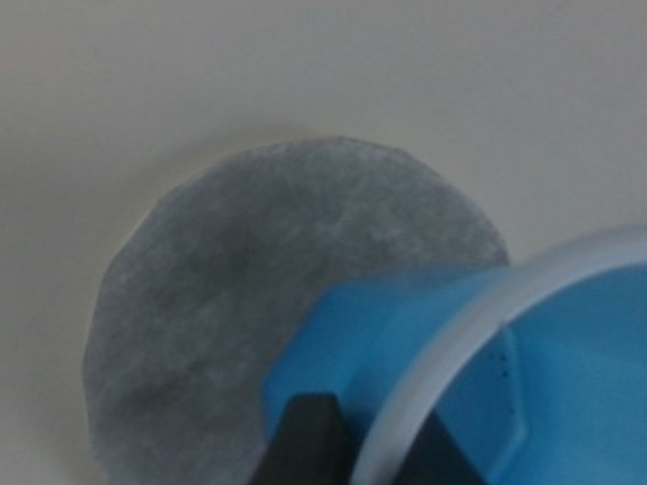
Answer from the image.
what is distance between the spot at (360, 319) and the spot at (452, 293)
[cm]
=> Looks like 1.8 centimeters.
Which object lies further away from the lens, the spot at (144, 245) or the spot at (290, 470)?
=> It would be the spot at (144, 245).
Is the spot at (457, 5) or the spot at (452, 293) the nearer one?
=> The closer one is the spot at (452, 293).
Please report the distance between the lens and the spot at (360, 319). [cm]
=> Looks like 18.8 centimeters.
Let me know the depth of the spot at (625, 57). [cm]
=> 22.9 centimeters or so.
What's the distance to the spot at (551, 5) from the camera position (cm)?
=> The depth is 22.7 centimeters.
